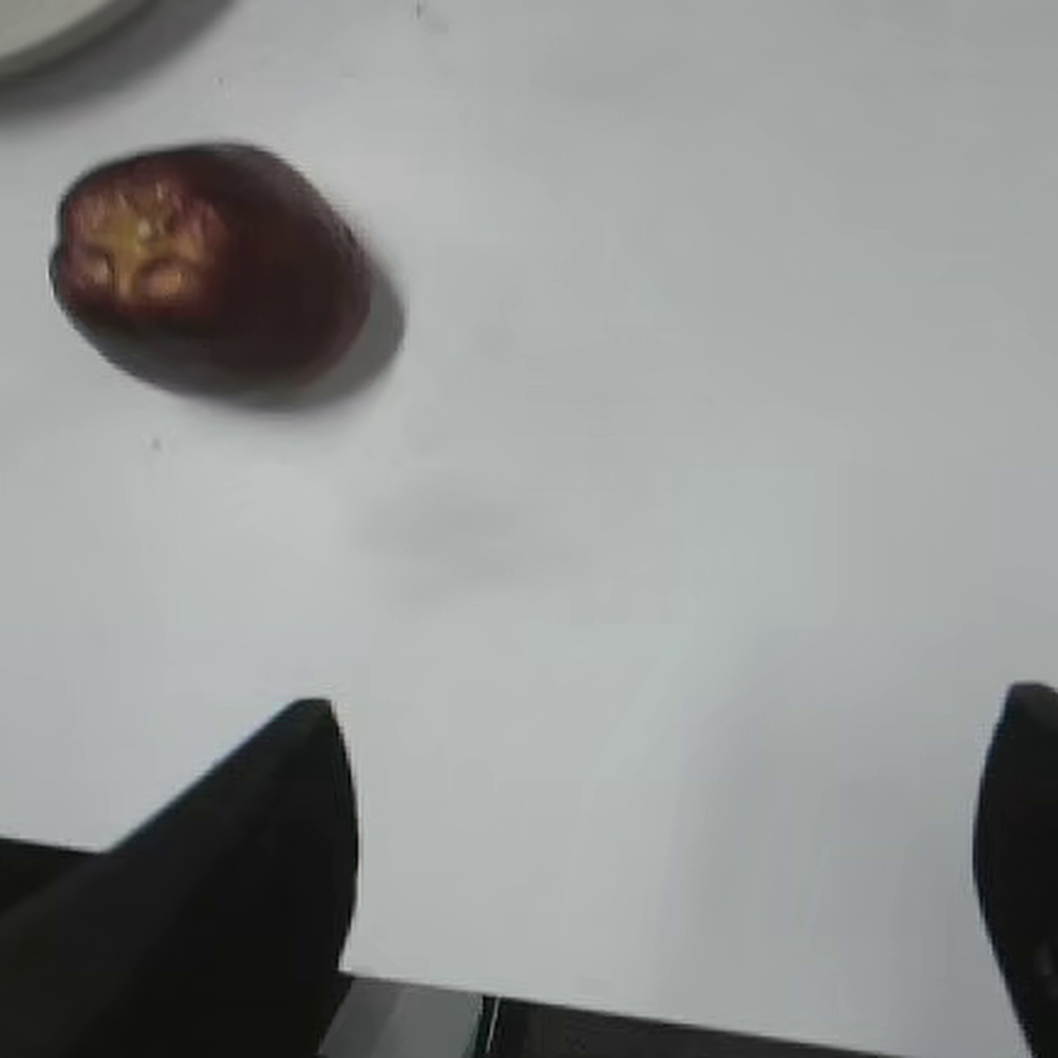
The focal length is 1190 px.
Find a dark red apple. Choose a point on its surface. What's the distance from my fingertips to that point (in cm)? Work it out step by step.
Where the fingertips would meet: at (676, 791), depth ≈ 12.1 cm
Dark red apple: at (208, 266), depth ≈ 27.8 cm
Forward = object depth − fingertip depth = 27.8 − 12.1 = 15.7 cm
Right of the fingertips ≈ -11.0 cm
Down from the fingertips ≈ -8.9 cm
Straight-line distance = √(forward² + right² + down²) = √(15.7² + (-11.0)² + (-8.9)²) = 21.1 cm
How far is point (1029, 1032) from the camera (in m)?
0.110
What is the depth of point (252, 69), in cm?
35.8
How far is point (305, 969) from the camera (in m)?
0.105
